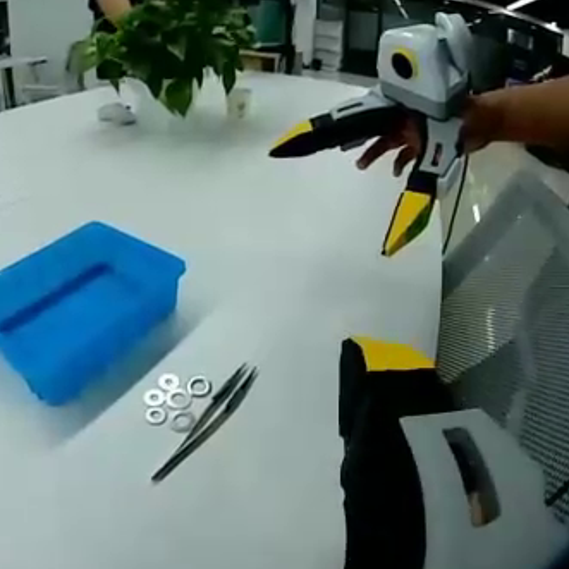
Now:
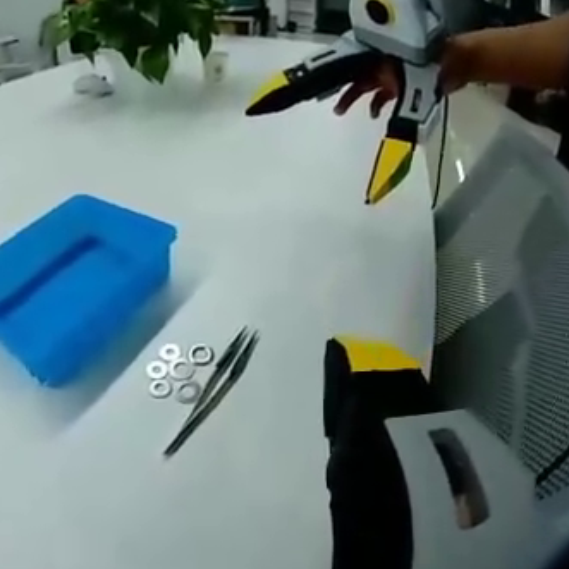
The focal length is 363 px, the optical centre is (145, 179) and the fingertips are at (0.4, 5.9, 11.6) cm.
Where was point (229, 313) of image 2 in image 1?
[231, 349]
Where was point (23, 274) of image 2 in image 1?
[33, 294]
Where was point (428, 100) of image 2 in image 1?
[449, 155]
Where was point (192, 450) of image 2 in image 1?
[182, 476]
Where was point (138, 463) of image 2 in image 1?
[131, 483]
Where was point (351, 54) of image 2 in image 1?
[377, 107]
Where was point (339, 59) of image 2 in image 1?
[365, 111]
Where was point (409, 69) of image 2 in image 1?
[432, 124]
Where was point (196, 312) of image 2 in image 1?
[199, 345]
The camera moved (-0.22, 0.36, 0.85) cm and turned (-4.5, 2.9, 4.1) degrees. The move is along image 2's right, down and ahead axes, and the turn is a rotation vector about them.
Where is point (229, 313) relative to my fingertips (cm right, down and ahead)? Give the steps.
Match in image 1: (231, 349)
Lens distortion: too large to triangulate
Depth ≈ 28.5 cm
Right of the camera ≈ 7.1 cm
Down from the camera ≈ 11.3 cm
Offset = (right, down, depth) - fingertips = (7.1, 11.3, 28.5) - (0.4, 5.9, 11.6) = (6.7, 5.4, 16.9) cm
Between the fingers? no
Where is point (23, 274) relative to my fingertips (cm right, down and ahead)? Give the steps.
Match in image 1: (33, 294)
Lens distortion: small
With the camera's turn undone = (33, 294) rotated by (4.5, -2.9, -4.1) degrees = (23, 273)
Shift in y = 273 - 274 = -1 px, too small to triangulate
Depth ≈ 32.3 cm
Right of the camera ≈ -11.6 cm
Down from the camera ≈ 9.0 cm
Offset = (right, down, depth) - fingertips = (-11.6, 9.0, 32.3) - (0.4, 5.9, 11.6) = (-12.0, 3.1, 20.7) cm
Between the fingers? no
